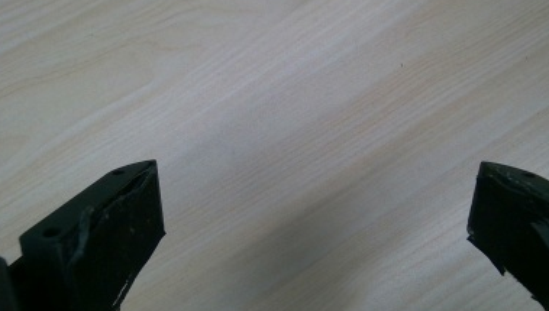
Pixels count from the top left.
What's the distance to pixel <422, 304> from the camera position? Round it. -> 0.14 m.
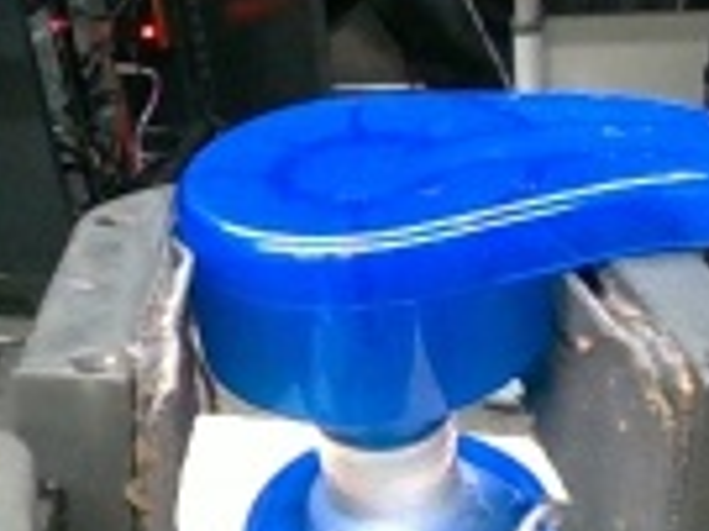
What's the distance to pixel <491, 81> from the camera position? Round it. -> 2.05 m.
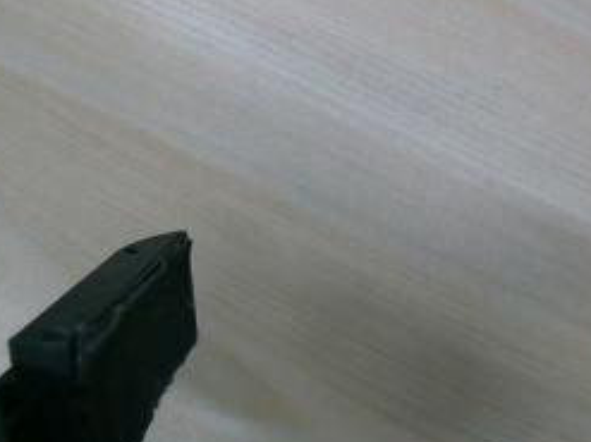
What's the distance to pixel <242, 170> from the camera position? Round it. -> 0.14 m.
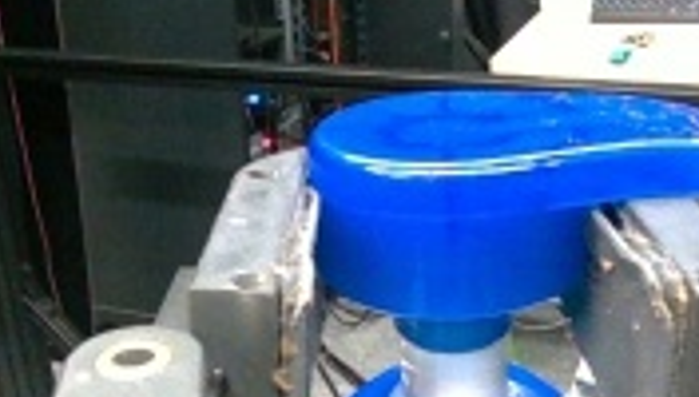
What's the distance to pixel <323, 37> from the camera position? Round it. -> 2.09 m.
